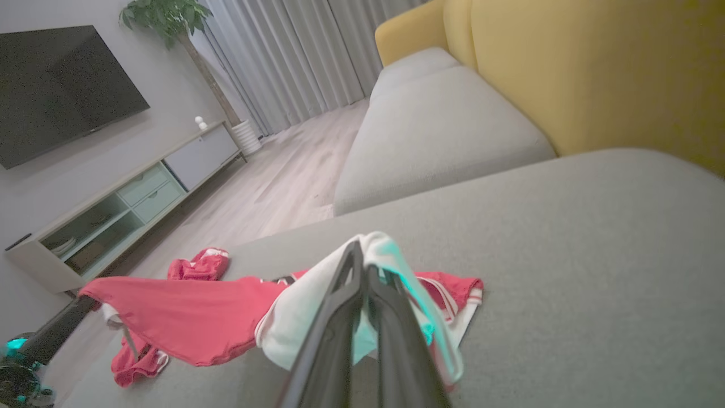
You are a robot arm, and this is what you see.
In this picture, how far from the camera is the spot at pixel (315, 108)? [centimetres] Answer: 379 cm.
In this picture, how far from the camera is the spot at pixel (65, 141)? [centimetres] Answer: 178 cm.
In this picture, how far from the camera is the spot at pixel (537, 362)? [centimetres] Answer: 25 cm.
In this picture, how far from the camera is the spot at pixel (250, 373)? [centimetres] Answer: 35 cm.
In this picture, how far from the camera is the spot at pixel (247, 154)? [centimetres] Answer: 341 cm.
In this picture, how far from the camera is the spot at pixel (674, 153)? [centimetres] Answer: 51 cm.
